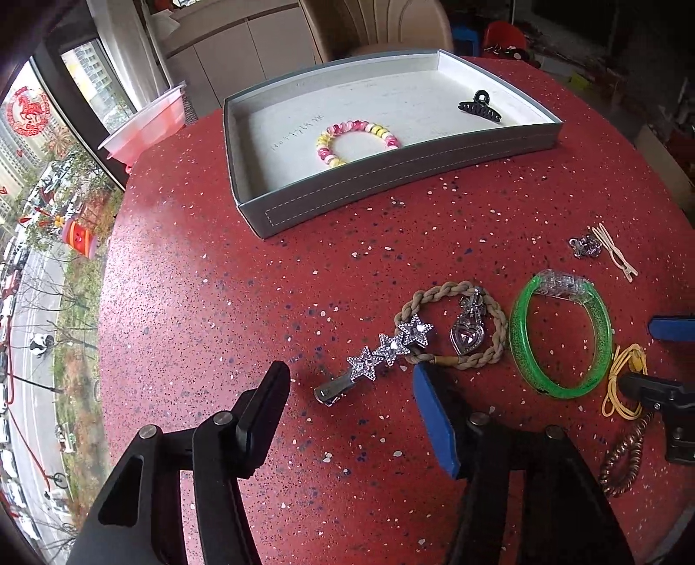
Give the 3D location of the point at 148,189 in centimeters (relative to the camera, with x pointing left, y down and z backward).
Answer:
(23.0, -12.3, -22.2)

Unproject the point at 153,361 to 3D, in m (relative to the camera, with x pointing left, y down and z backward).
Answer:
(0.132, 0.043, -0.141)

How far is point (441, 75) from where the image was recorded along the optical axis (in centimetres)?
24.9

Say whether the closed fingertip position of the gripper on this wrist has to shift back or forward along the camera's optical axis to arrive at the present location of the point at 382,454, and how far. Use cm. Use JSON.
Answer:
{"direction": "back", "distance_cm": 2.0}

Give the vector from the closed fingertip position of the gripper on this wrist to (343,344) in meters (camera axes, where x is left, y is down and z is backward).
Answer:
(0.003, -0.011, -0.004)

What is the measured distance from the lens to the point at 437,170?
6.64 inches

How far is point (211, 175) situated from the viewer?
8.18 inches

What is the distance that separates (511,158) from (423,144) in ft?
0.336

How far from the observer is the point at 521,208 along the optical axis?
0.510ft

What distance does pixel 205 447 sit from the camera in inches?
2.37

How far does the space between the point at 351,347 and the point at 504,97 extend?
306 mm

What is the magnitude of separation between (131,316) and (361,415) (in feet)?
0.604

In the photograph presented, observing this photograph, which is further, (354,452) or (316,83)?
(316,83)

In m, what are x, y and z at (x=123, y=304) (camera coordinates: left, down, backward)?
(0.187, 0.006, -0.162)

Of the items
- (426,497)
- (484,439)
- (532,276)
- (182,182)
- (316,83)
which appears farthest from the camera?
(316,83)

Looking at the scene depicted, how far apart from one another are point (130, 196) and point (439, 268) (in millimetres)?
345

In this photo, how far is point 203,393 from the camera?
0.428 ft

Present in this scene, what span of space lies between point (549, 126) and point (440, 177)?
5.27 inches

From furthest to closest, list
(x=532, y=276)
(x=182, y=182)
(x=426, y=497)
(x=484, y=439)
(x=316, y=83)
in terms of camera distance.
1. (x=316, y=83)
2. (x=182, y=182)
3. (x=532, y=276)
4. (x=426, y=497)
5. (x=484, y=439)

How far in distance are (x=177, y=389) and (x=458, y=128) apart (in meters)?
0.296

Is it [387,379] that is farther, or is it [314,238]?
[314,238]

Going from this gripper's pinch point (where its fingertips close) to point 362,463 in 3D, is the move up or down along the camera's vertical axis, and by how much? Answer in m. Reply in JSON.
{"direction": "down", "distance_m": 0.044}

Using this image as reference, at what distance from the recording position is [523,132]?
0.155 metres

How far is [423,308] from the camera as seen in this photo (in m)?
0.137

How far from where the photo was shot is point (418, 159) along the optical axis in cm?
15.4

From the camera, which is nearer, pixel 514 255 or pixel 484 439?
pixel 484 439

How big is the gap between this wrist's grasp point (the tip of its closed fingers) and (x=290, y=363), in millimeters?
31
